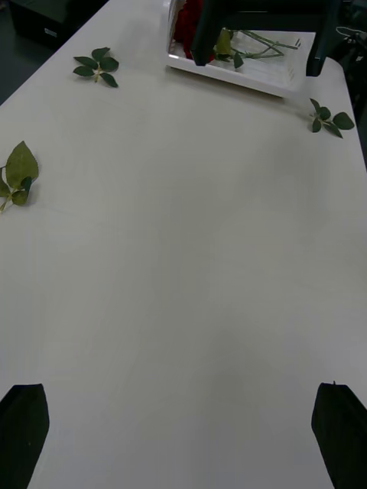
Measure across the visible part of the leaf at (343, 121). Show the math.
Physical size ≈ 5.1 cm
Edge pixels: (336, 114), (350, 128)
Apparent size = √((350 - 336)² + (128 - 114)²) = 20 px
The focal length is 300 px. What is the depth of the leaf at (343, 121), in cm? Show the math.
Distance = focal length · physical size / apparent size = 300 · 5.1 / 20 = 76.5 cm
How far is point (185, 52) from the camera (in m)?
0.726
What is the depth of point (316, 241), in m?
0.509
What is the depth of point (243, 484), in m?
0.303
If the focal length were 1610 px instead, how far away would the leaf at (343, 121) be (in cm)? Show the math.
Distance = focal length · physical size / apparent size = 1610 · 5.1 / 20 = 410.6 cm
